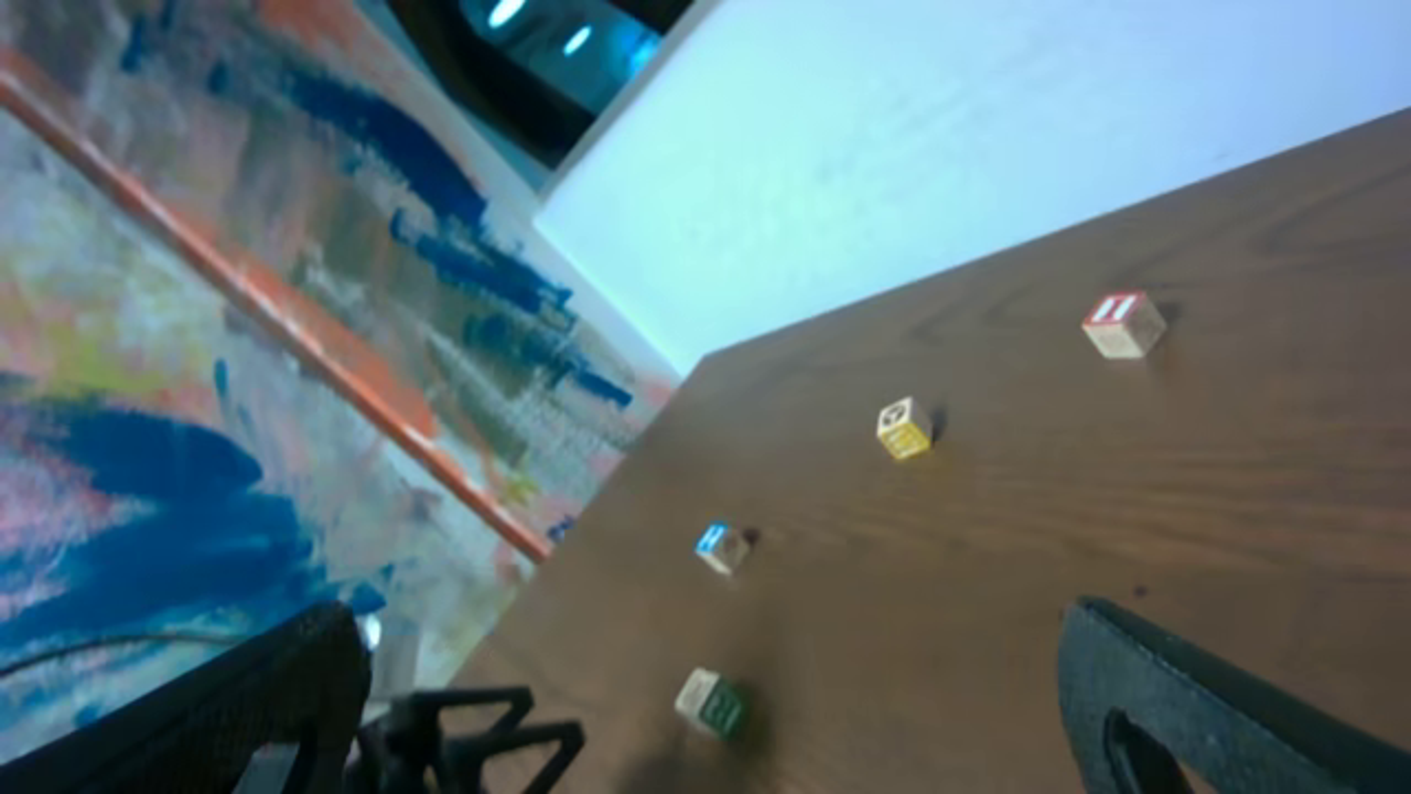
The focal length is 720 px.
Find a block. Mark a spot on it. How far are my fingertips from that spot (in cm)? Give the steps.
Where the fingertips would meet: at (697, 656), depth: about 9.5 cm
Block: at (1125, 323), depth: about 43.6 cm
Forward = object depth - fingertip depth = 43.6 - 9.5 = 34.1 cm
Right of the fingertips: about 26.2 cm
Down from the fingertips: about -7.8 cm
Distance = sqrt(forward^2 + right^2 + down^2) = sqrt(34.1^2 + 26.2^2 + (-7.8)^2) = 43.7 cm
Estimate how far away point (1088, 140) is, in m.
0.61
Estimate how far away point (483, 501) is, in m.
1.21
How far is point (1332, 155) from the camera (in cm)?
45.0
